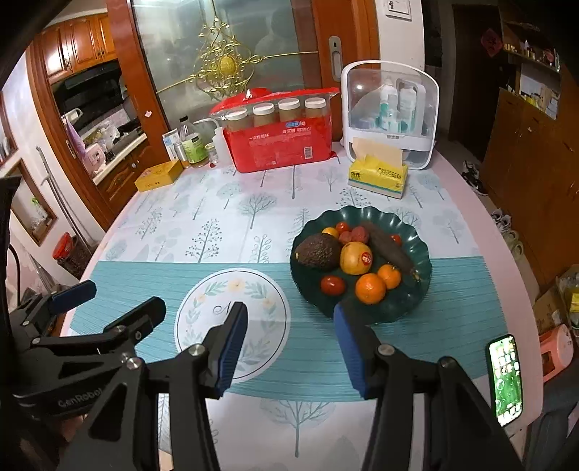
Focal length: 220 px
Before the grasp: does the avocado fit within a 3 centimetres grip aperture? True or false? Answer: false
Estimate the distance that separates the dark green scalloped plate seen at column 398, row 301 and the dark long fruit seen at column 383, row 242. No need to be exact. Spell it out. Answer: nine centimetres
